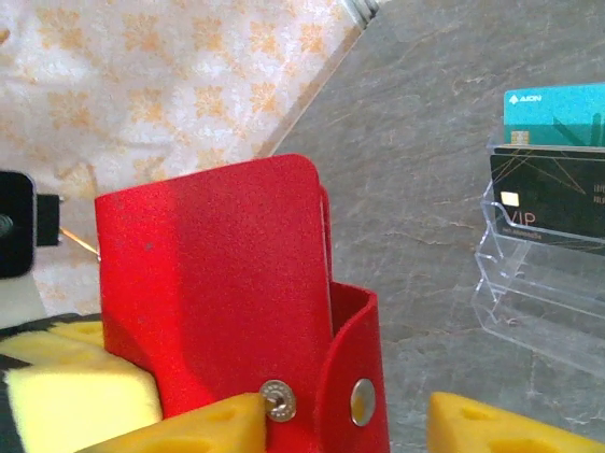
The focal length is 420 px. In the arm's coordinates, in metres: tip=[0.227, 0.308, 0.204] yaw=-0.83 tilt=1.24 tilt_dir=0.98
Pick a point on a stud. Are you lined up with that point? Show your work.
Stud: pixel (278, 400)
Spot straight below the gripper: (350, 412)
Offset right in the image ≈ -0.011 m
Offset up in the image ≈ 0.001 m
Image right, in the arm's axes = (cos(yaw), sin(yaw)) = (cos(-0.83), sin(-0.83)) = (0.675, -0.738)
Image up, in the arm's axes = (-sin(yaw), cos(yaw)) = (0.738, 0.675)
Move = offset right · image right + offset up · image up = -0.011 · (0.675, -0.738) + 0.001 · (0.738, 0.675) = (-0.007, 0.009) m
Goal = tip + move = (0.227, 0.308) + (-0.007, 0.009) = (0.220, 0.317) m
Distance to move = √((-0.007)² + 0.009²) = 0.011 m
Lined up (within 0.02 m)? 0.011 < 0.02, so yes
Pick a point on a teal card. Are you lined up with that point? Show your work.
Teal card: pixel (603, 113)
Spot straight below the gripper: (350, 412)
Offset right in the image ≈ 0.094 m
Offset up in the image ≈ 0.155 m
Image right, in the arm's axes = (cos(yaw), sin(yaw)) = (cos(-0.83), sin(-0.83)) = (0.675, -0.738)
Image up, in the arm's axes = (-sin(yaw), cos(yaw)) = (0.738, 0.675)
Move = offset right · image right + offset up · image up = 0.094 · (0.675, -0.738) + 0.155 · (0.738, 0.675) = (0.178, 0.035) m
Goal = tip + move = (0.227, 0.308) + (0.178, 0.035) = (0.405, 0.343) m
Distance to move = √(0.178² + 0.035²) = 0.181 m
Lined up (within 0.02 m)? 0.181 ≥ 0.02, so no
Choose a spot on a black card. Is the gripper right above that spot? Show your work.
Black card: pixel (576, 204)
Spot straight below the gripper: (350, 412)
Offset right in the image ≈ 0.067 m
Offset up in the image ≈ 0.130 m
Image right, in the arm's axes = (cos(yaw), sin(yaw)) = (cos(-0.83), sin(-0.83)) = (0.675, -0.738)
Image up, in the arm's axes = (-sin(yaw), cos(yaw)) = (0.738, 0.675)
Move = offset right · image right + offset up · image up = 0.067 · (0.675, -0.738) + 0.130 · (0.738, 0.675) = (0.141, 0.038) m
Goal = tip + move = (0.227, 0.308) + (0.141, 0.038) = (0.368, 0.346) m
Distance to move = √(0.141² + 0.038²) = 0.146 m
Lined up (within 0.02 m)? 0.146 ≥ 0.02, so no
